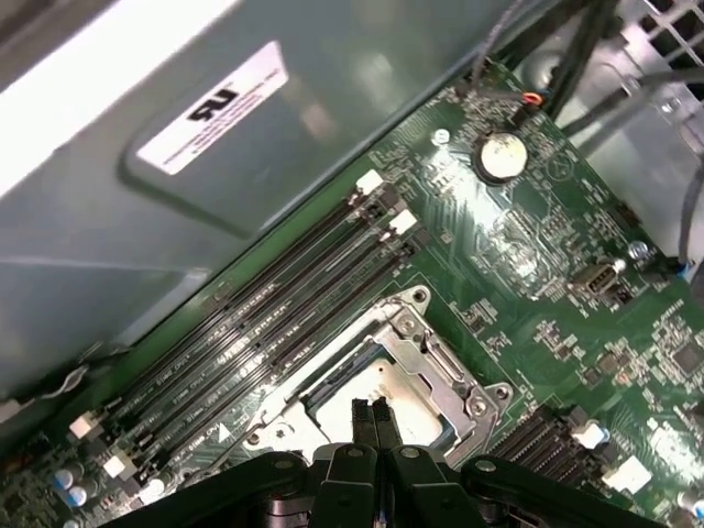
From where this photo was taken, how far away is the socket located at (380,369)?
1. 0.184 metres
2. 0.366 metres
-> 1
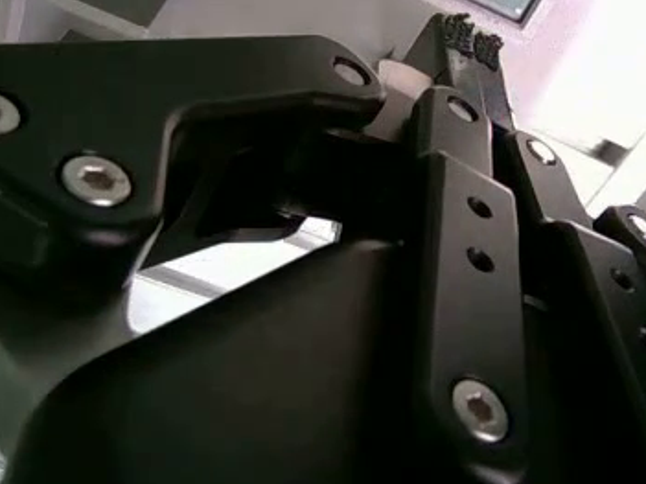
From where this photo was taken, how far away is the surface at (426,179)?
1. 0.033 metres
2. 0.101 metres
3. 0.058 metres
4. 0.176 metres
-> 2
